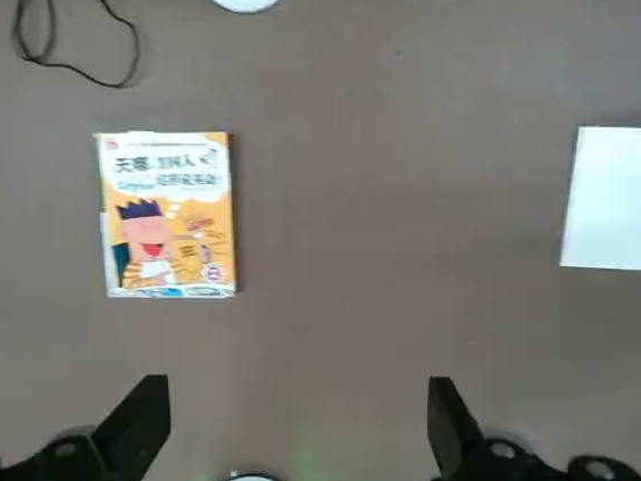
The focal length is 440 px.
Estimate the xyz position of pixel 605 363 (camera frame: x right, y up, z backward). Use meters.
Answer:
(0.471, -0.203, -0.718)

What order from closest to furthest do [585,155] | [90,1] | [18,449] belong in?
[90,1] < [585,155] < [18,449]

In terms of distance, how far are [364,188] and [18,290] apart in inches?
21.29

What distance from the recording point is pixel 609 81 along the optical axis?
2.071 feet

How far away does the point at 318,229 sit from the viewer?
659 mm

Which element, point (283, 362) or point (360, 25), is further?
point (283, 362)

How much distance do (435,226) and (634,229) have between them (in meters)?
0.312

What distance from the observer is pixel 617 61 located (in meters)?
0.626

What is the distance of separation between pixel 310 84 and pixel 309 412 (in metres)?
0.509

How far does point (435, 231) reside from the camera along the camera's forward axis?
2.183ft

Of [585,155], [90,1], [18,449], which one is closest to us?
[90,1]

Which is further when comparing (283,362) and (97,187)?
(283,362)

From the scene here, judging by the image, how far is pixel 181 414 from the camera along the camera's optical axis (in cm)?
71.1

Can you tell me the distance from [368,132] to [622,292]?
0.481 metres

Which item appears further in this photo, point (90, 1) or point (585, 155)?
point (585, 155)

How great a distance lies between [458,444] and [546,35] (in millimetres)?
676

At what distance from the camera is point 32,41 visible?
59.9 cm

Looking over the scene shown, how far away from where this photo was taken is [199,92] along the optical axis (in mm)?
617

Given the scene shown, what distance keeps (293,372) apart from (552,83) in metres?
0.583

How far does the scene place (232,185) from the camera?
25.30 inches

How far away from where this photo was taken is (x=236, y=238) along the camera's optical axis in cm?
65.8

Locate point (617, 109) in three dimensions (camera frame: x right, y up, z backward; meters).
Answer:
(0.438, 0.193, -0.640)

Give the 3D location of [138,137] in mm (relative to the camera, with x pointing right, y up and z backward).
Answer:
(-249, 141, -600)
